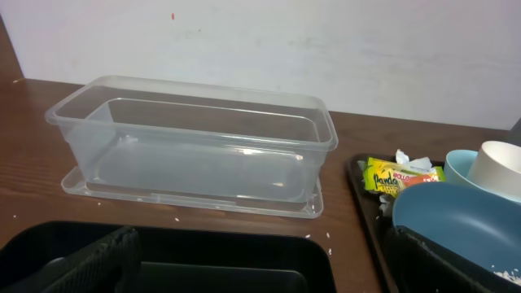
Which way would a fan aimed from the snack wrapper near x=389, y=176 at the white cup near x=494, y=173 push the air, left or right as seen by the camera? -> right
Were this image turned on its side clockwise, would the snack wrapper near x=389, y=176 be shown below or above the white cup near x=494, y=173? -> above
